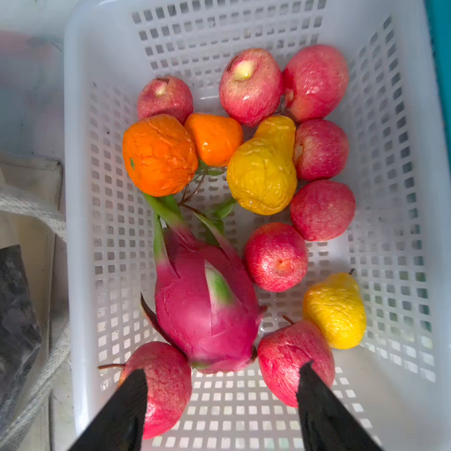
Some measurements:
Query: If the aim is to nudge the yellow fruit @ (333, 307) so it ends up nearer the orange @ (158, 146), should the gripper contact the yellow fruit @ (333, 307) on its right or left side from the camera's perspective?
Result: right
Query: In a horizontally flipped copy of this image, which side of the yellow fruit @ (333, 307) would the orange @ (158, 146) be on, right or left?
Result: right
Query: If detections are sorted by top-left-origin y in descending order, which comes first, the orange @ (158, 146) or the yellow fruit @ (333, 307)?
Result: the yellow fruit
